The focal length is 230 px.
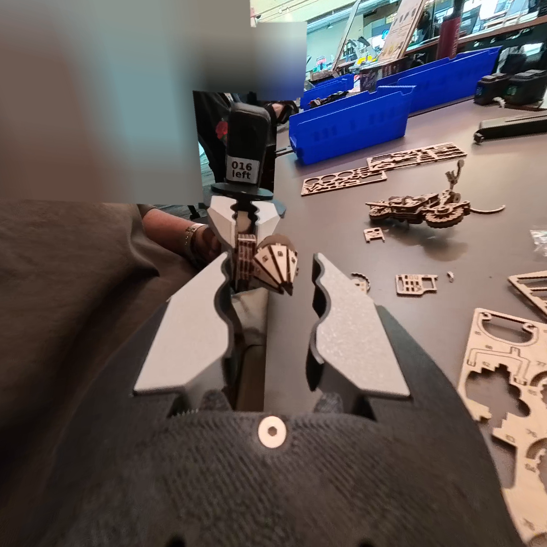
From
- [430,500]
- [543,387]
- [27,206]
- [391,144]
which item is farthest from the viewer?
[391,144]

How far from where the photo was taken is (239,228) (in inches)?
10.12

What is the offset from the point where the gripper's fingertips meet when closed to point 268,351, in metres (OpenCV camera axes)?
(-0.005, 0.090, 0.070)

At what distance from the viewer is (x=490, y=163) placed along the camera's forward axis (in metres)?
0.379

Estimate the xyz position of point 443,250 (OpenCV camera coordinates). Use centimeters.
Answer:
(19.4, -2.6, 26.1)

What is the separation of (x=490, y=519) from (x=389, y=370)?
3.1cm

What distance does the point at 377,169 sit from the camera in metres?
0.470

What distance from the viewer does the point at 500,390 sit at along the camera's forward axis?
0.152m

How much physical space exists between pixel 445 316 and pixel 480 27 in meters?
5.903

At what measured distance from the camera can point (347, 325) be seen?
82 millimetres

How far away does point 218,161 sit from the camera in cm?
117.5

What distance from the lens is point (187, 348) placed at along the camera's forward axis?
0.073 meters

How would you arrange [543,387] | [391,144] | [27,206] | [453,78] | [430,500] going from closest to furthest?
[430,500]
[543,387]
[27,206]
[391,144]
[453,78]

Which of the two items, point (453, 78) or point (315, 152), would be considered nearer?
point (315, 152)

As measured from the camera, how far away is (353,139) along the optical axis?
0.596 m

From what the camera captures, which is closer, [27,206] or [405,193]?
[27,206]

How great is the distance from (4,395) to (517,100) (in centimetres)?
95.9

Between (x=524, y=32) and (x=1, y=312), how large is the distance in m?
3.129

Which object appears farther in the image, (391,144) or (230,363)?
(391,144)

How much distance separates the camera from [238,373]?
0.220 meters

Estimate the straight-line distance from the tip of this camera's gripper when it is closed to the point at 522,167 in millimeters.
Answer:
444

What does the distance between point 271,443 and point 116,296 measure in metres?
0.216

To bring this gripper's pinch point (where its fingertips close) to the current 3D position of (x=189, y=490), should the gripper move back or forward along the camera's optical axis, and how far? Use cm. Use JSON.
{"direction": "back", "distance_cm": 11.1}

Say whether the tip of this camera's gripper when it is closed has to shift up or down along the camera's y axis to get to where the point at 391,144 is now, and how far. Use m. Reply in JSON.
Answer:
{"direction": "up", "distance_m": 0.309}

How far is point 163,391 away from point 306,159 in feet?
2.202

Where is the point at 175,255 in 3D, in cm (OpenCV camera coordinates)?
(-13.9, -2.5, 32.6)

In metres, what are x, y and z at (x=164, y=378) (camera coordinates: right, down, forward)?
(-0.031, 0.029, 0.064)
